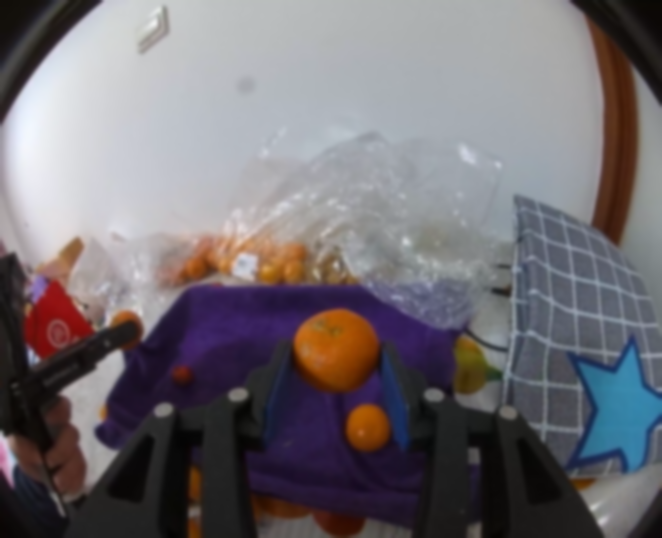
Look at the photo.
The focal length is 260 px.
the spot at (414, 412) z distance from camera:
7.3 cm
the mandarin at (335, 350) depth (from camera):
10.4 cm
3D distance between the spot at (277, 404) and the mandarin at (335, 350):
3.4 cm
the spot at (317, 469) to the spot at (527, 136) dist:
49.2 cm
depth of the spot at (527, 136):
26.4 cm
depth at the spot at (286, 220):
38.0 cm
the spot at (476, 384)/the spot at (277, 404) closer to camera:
The spot at (277, 404)
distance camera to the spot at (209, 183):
41.6 cm
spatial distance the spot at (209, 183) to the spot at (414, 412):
49.0 cm
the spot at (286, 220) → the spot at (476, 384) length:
33.4 cm
